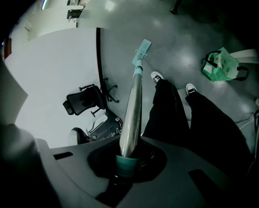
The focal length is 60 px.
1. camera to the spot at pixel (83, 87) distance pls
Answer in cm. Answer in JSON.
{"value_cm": 103.2}
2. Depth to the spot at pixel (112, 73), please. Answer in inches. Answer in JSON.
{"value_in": 48.1}
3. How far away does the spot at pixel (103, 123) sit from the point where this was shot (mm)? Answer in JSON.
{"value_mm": 1800}
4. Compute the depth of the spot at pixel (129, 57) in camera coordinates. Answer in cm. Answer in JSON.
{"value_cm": 80.5}
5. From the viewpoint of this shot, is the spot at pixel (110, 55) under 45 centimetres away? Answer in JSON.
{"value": false}
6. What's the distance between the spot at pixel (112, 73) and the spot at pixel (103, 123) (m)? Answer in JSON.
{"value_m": 1.498}
